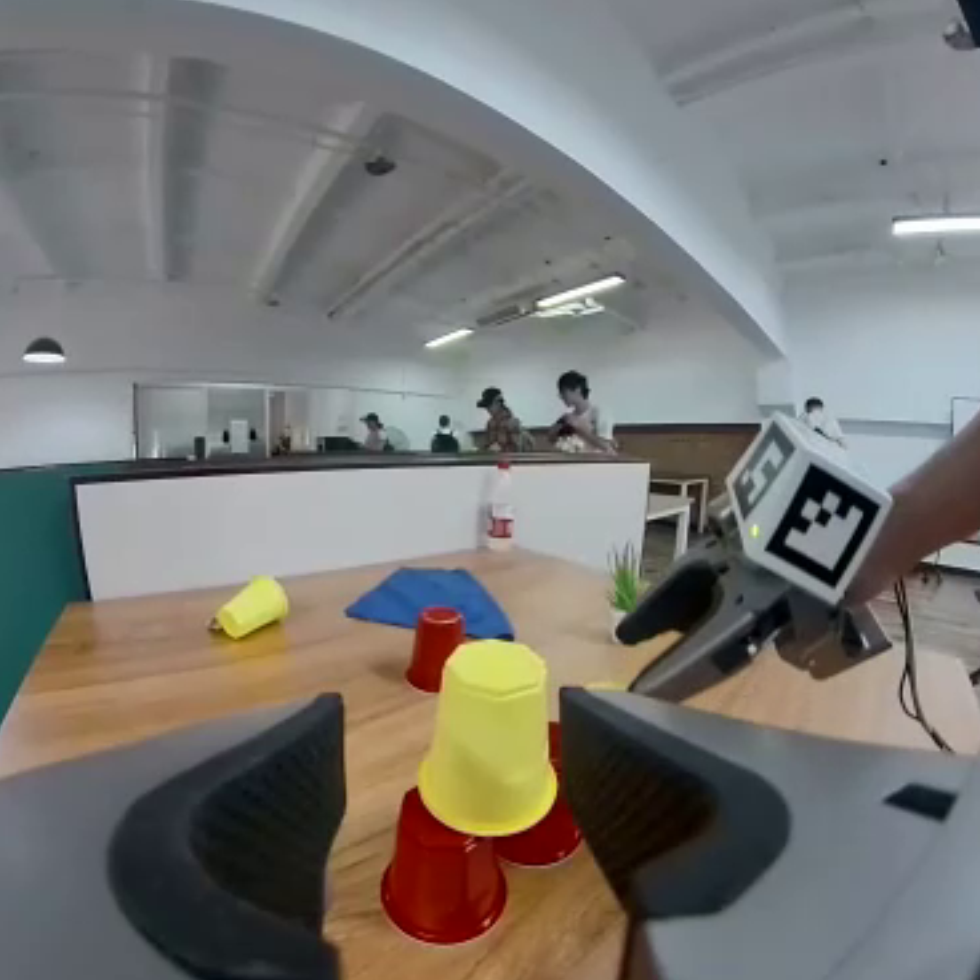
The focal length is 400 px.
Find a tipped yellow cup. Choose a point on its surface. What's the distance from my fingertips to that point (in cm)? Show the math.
Where the fingertips would meet: at (472, 687), depth ≈ 11.0 cm
Tipped yellow cup: at (248, 608), depth ≈ 49.2 cm
Ahead = object depth - fingertip depth = 49.2 - 11.0 = 38.2 cm
Right of the fingertips ≈ -26.9 cm
Down from the fingertips ≈ 8.6 cm
Total distance = √(ahead² + right² + down²) = √(38.2² + (-26.9)² + 8.6²) = 47.5 cm
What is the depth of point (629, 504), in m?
1.45
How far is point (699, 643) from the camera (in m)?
0.20
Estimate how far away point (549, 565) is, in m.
0.88
